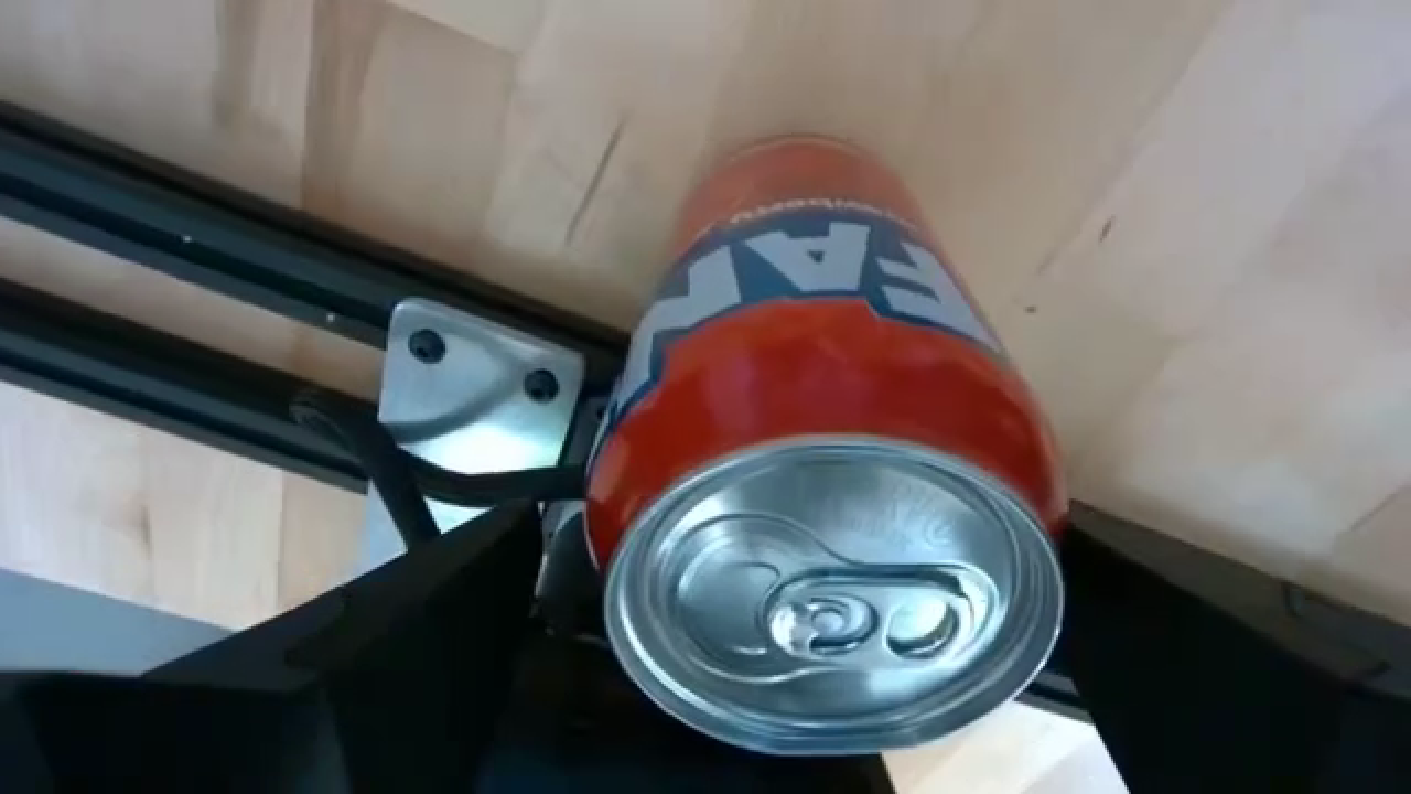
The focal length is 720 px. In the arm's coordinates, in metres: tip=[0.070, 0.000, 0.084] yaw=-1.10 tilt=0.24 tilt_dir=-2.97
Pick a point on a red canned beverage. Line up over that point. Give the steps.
Red canned beverage: at (825, 484)
Where the gripper would land: (776, 278)
Error right in the picture: about 0.004 m
Error up in the picture: about 0.026 m (measured parallel to the ground, though from here the point appears below the landing spot)
Picture right, in the arm's axes = (cos(yaw), sin(yaw)) = (cos(-1.10), sin(-1.10)) = (0.454, -0.891)
Picture up, in the arm's axes = (-sin(yaw), cos(yaw)) = (0.891, 0.454)
Move = error right * picture right + error up * picture up = 0.004 * (0.454, -0.891) + 0.026 * (0.891, 0.454) = (0.025, 0.008) m
New position = tip + move = (0.070, 0.000) + (0.025, 0.008) = (0.095, 0.008) m
Length of the move = sqrt(0.025^2 + 0.008^2) = 0.026 m
Lined up before moving (within 0.02 m)? 0.026 >= 0.02, so no
